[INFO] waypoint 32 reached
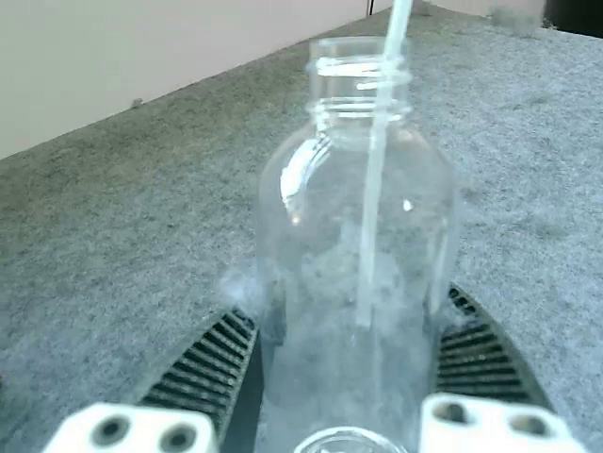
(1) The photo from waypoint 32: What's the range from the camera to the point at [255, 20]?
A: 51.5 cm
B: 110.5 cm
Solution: A
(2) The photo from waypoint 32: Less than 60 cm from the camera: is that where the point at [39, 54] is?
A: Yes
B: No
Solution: A
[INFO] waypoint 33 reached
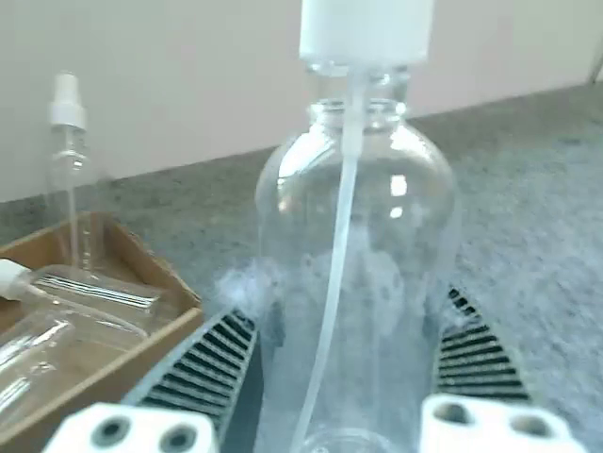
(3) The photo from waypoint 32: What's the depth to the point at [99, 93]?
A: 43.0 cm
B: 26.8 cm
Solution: A
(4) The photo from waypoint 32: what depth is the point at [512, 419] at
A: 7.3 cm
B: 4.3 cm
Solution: A
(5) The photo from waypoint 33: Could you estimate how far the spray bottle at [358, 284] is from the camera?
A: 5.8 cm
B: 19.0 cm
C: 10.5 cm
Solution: C
